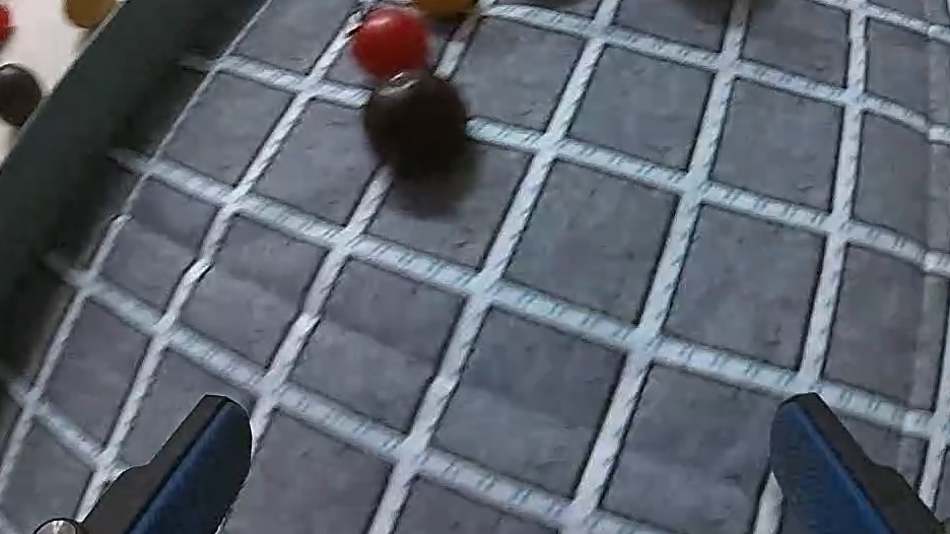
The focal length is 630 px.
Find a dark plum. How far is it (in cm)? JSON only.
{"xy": [415, 133], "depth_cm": 15.3}
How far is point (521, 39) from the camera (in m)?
0.182
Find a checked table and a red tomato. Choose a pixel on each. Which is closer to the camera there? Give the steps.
Checked table: pixel (626, 344), depth: about 13.8 cm
Red tomato: pixel (390, 42), depth: about 16.7 cm
Compare the depths: 13.8 < 16.7
Closer: checked table
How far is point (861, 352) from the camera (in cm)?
12.9
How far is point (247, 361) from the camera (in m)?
0.146
